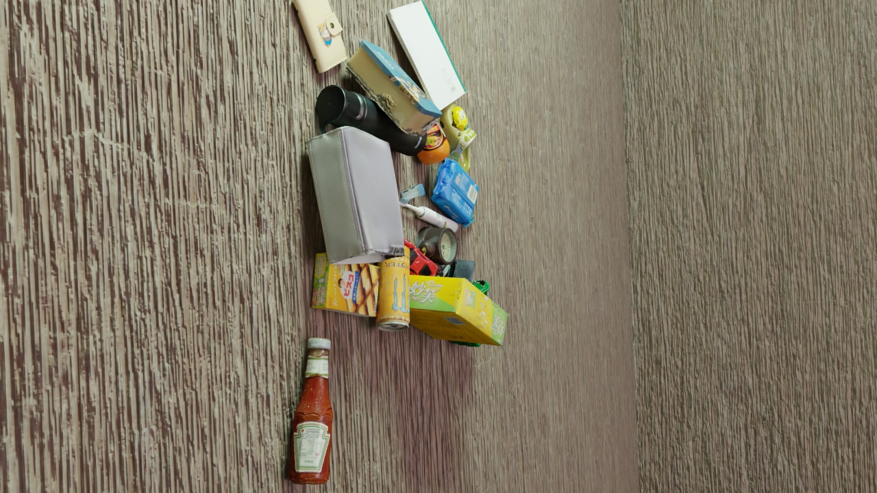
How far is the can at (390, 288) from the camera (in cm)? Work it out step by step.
Edges: (403, 247), (403, 329)
Real size across the view ≈ 14.3 cm
Size in pixels = 329 - 247 = 82 px
Focal length ≈ 630 px
Distance from the camera = focal length × real size / size in pixels = 630 × 14.3 / 82 = 109.9 cm
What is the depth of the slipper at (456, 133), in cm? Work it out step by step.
Edges: (448, 105), (468, 171)
Real size across the view ≈ 14.8 cm
Size in pixels = √((468 - 448)² + (171 - 105)²) = 69 px
Distance from the camera = focal length × real size / size in pixels = 630 × 14.8 / 69 = 135.1 cm
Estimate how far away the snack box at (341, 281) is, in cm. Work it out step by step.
Edges: (313, 279), (378, 290)
Real size across the view ≈ 10.8 cm
Size in pixels = √((378 - 313)² + (290 - 279)²) = 66 px
Distance from the camera = focal length × real size / size in pixels = 630 × 10.8 / 66 = 103.1 cm
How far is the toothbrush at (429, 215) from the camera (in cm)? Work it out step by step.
Edges: (401, 202), (458, 230)
Real size across the view ≈ 12.9 cm
Size in pixels = √((458 - 401)² + (230 - 202)²) = 64 px
Distance from the camera = focal length × real size / size in pixels = 630 × 12.9 / 64 = 127.0 cm
